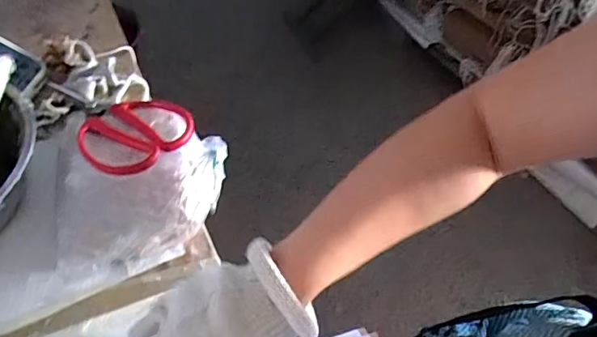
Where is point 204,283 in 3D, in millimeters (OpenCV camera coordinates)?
(-64, 79, 307)

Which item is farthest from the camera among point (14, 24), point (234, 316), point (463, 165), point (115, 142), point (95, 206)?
point (14, 24)

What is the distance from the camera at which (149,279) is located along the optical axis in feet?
1.281

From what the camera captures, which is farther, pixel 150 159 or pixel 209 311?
pixel 150 159

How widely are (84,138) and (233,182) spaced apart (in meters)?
0.224

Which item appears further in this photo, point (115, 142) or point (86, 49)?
point (86, 49)

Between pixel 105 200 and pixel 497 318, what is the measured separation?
15.19 inches

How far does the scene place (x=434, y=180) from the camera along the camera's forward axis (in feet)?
1.056

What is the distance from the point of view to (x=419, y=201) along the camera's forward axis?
32.5 centimetres

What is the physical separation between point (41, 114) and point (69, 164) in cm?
10.1

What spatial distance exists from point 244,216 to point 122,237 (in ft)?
0.876

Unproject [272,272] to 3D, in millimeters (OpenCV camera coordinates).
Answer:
(-17, 68, 292)

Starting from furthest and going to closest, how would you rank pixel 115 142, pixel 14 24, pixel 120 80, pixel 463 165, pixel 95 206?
pixel 14 24 > pixel 120 80 > pixel 115 142 > pixel 95 206 > pixel 463 165

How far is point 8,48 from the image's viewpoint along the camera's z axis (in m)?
0.510

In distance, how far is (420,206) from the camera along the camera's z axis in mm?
329

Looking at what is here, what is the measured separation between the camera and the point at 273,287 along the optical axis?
28.8 cm

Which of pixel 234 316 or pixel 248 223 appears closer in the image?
pixel 234 316

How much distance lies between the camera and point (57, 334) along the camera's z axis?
1.184ft

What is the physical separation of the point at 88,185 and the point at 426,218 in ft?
0.905

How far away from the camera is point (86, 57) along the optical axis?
515 mm

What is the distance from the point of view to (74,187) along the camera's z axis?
380mm

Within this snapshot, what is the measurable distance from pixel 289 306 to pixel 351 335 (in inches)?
4.44

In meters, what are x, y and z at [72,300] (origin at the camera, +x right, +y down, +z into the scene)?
(-0.189, 0.111, 0.375)
